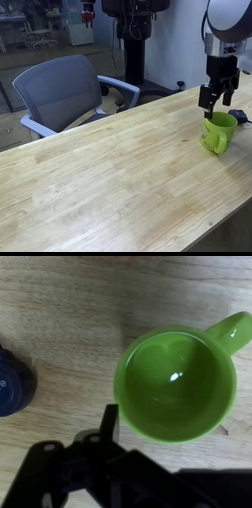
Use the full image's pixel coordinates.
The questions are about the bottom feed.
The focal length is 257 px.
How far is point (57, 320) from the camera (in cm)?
26.9
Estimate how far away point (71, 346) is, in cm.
27.4
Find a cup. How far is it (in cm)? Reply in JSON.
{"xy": [174, 385], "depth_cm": 25.1}
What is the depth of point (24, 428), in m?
0.300
